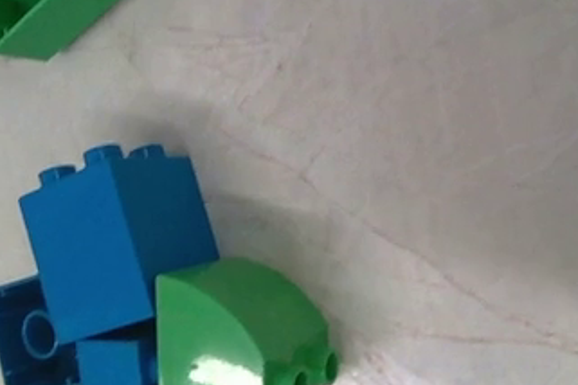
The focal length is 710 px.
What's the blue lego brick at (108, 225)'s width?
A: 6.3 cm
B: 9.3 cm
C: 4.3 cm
C
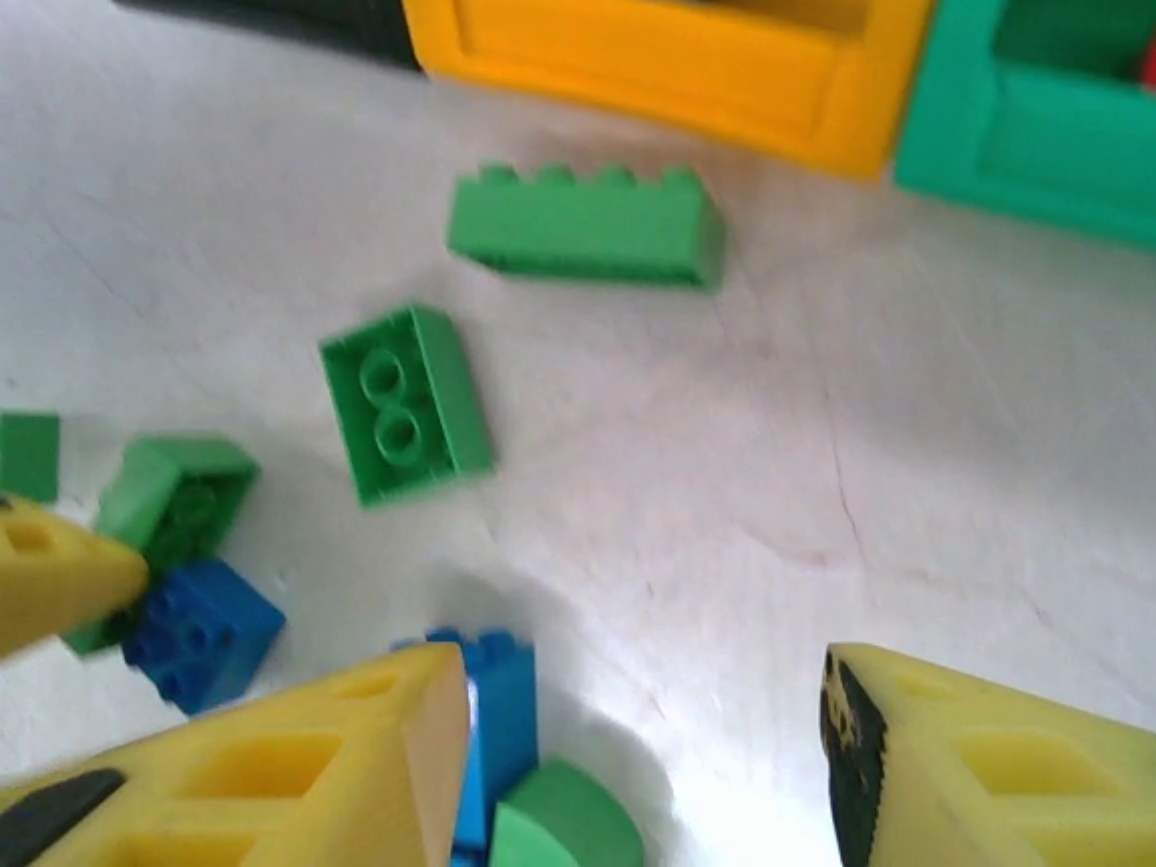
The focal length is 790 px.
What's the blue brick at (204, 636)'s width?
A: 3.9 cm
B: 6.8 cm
A
